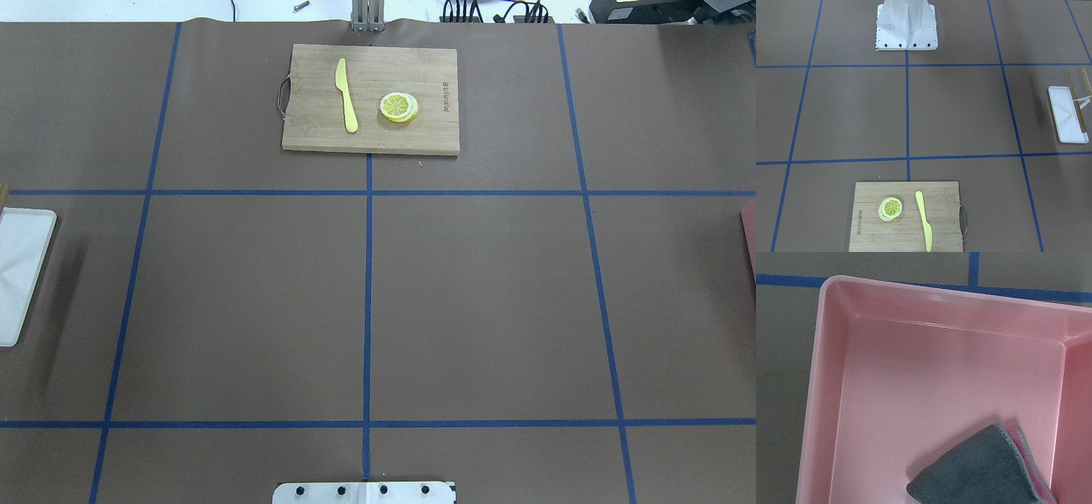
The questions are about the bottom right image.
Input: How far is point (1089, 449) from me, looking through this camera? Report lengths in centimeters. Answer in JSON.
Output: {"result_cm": 35.8}
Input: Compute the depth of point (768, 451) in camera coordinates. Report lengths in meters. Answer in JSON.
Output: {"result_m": 0.402}
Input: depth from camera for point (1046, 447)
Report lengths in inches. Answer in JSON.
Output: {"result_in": 16.5}
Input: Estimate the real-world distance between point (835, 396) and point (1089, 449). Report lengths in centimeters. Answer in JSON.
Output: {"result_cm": 23.5}
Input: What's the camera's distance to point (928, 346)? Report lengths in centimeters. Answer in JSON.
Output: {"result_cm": 41.3}
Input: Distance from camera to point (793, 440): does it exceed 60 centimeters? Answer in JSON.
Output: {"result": false}
